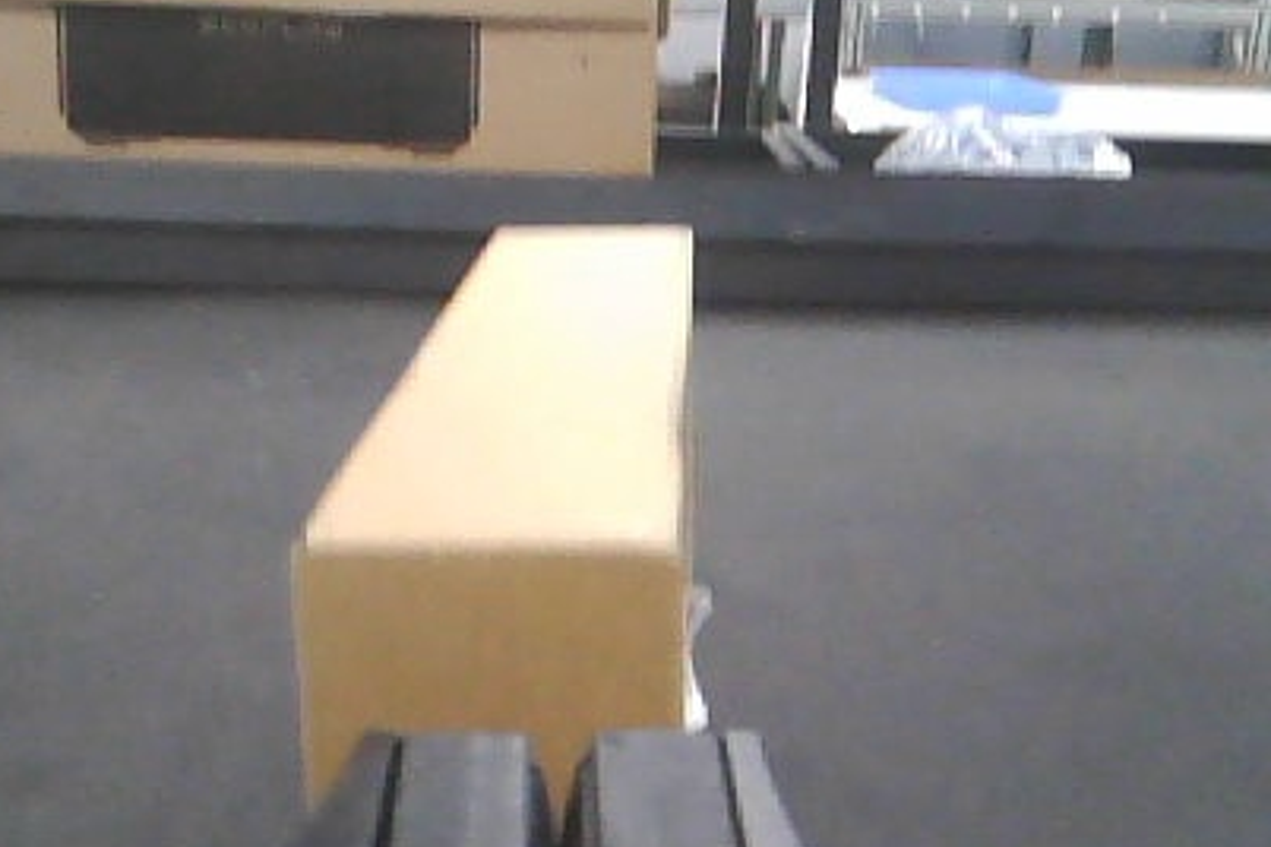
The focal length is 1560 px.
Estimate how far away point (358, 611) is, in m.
0.216
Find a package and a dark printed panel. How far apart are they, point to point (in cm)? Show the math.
Package: pixel (501, 507), depth ≈ 22.7 cm
Dark printed panel: pixel (270, 77), depth ≈ 92.9 cm
Difference across the image ≈ 26.1 cm
Depth difference = 92.9 - 22.7 = 70.2 cm
Total distance = √(difference across the image² + depth difference²) = √(26.1² + 70.2²) = 74.9 cm
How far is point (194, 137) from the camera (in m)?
0.936
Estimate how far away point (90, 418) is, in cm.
72.5
